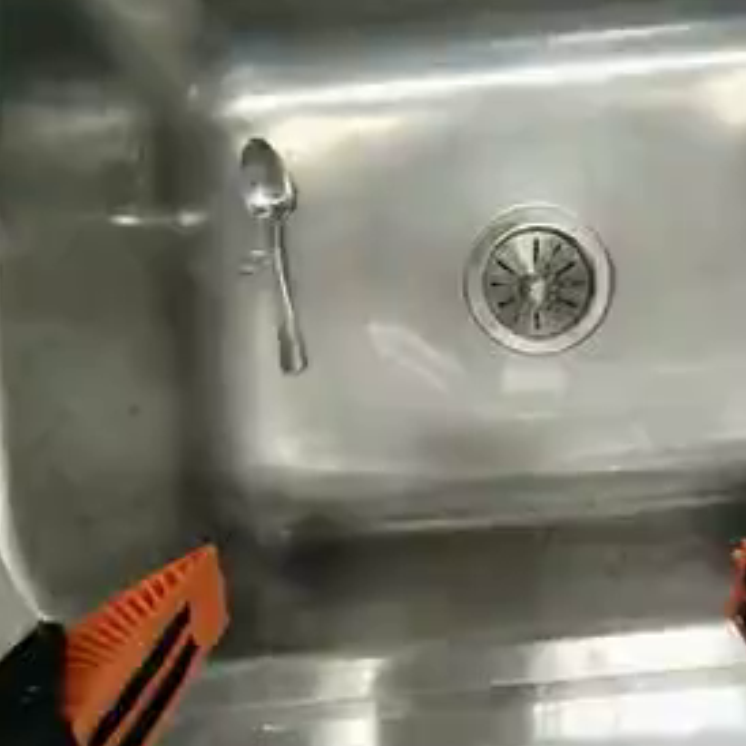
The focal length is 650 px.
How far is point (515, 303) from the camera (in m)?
0.472
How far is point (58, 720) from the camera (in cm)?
11.4
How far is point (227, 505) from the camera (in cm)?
44.2
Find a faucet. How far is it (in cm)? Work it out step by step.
Location: (268, 186)
Endpoints: (263, 139), (286, 375)
Size in pixels = sqrt((286 - 263)^2 + (375 - 139)^2) = 237 px
Actual size ≈ 17.5 cm
Depth = focal length * actual size / size in pixels = 650 * 17.5 / 237 = 48.0 cm
